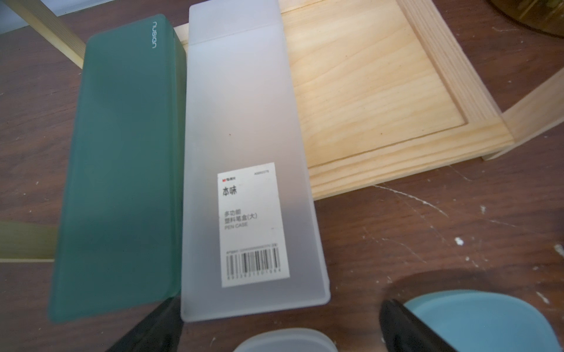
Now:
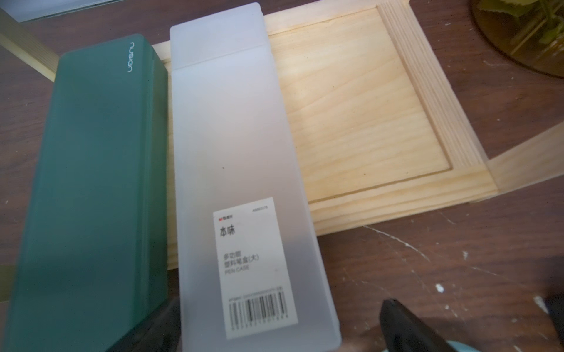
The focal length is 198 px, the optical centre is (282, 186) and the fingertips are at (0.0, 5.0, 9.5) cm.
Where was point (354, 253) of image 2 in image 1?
[372, 212]
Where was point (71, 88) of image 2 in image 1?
[100, 67]
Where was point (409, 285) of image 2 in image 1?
[428, 240]
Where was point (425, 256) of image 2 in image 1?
[443, 212]
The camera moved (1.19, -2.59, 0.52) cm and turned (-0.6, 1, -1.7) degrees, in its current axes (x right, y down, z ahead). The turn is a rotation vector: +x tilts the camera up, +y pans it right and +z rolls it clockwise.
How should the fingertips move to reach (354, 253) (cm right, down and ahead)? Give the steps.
In image 1: (372, 212)
Lens distortion: small, but non-square pixels can throw off triangulation
Depth ≈ 13.7 cm
Right of the camera ≈ 5.0 cm
Down from the camera ≈ 4.3 cm
From the fingertips = (right, down, depth) - fingertips = (5.0, 4.3, 13.7) - (0.0, 5.0, 9.5) = (5.0, -0.7, 4.2) cm
Would the fingertips close on that exact spot? no
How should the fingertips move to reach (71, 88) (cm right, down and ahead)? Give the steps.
In image 1: (100, 67)
Lens distortion: small
Corrected for the turn = (100, 67) rotated by (0.6, -1, 1.7) degrees = (96, 57)
Shift in y = 57 - 88 = -31 px
Pixels from centre = 57 - 186 = -129 px
Depth = (focal length · move down - pixels from centre · move ahead) / shift = (198 · (-2.59) - (-129) · 0.52) / (-31) = (-512.82 - (-67.08)) / (-31) = -445.74 / (-31) = 14.4 cm
Right of the camera ≈ -15.3 cm
Down from the camera ≈ -6.8 cm
From the fingertips = (right, down, depth) - fingertips = (-15.3, -6.8, 14.4) - (0.0, 5.0, 9.5) = (-15.3, -11.8, 4.9) cm
Would the fingertips close on that exact spot? no
